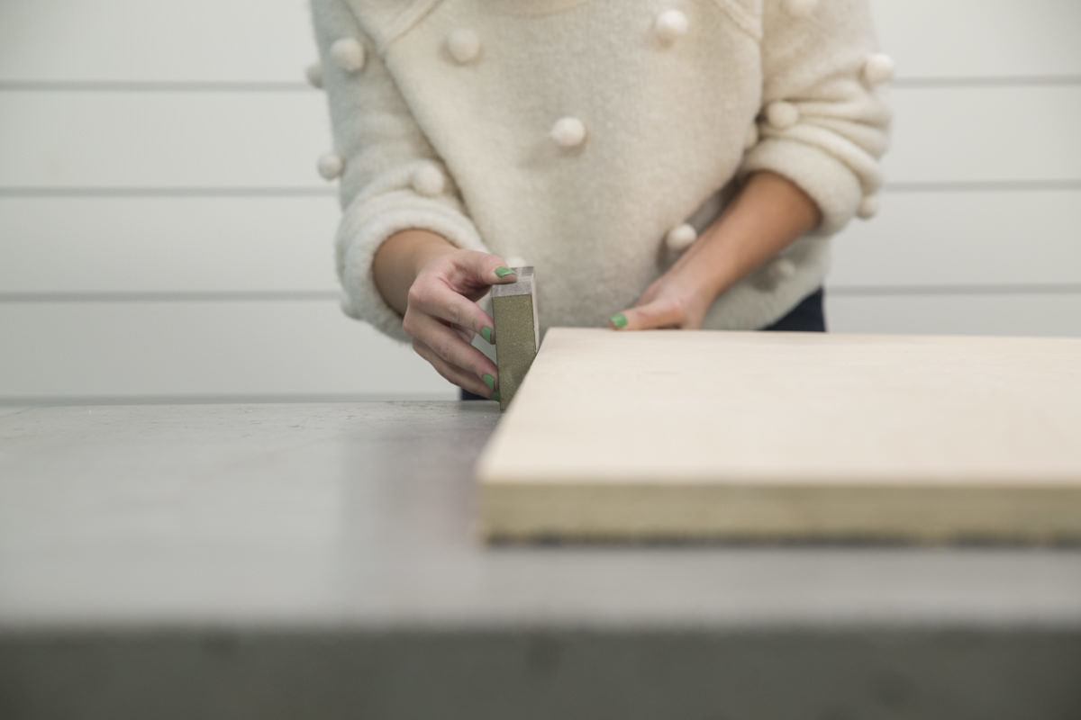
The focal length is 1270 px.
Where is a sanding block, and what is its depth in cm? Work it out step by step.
Position in the image: (514, 331)
Edge pixels: (504, 409), (520, 268)
Size in pixels = sqrt((520 - 504)^2 + (409 - 268)^2) = 142 px
Real size ≈ 11.5 cm
Distance from the camera = focal length * real size / size in pixels = 1270 * 11.5 / 142 = 102.9 cm
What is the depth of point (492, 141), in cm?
141.9
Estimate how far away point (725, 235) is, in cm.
139.6
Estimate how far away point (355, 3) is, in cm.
137.3
